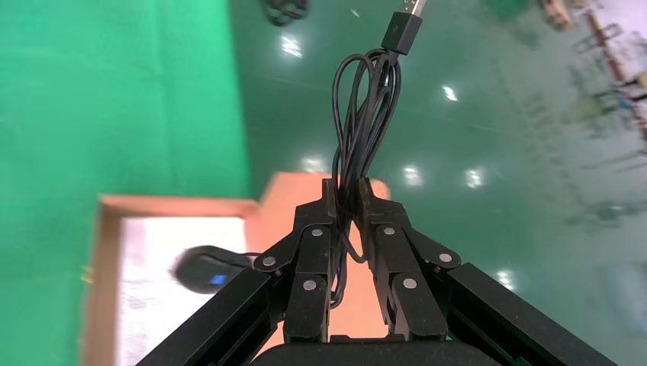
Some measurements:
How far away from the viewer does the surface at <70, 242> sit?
around 0.360 metres
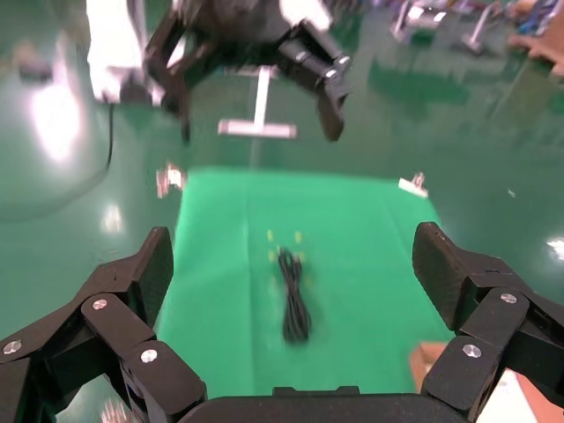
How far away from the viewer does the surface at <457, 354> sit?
around 0.080 metres
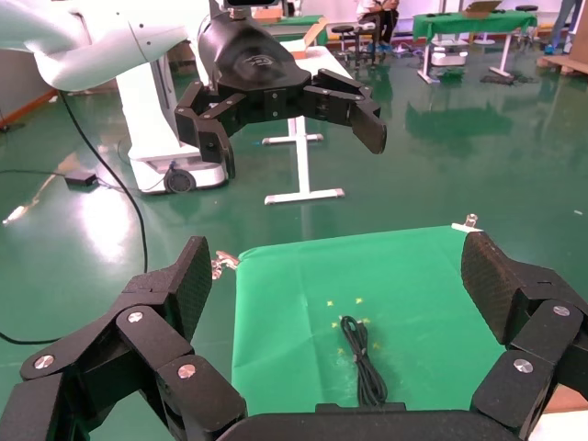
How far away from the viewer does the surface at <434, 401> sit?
around 0.611 metres
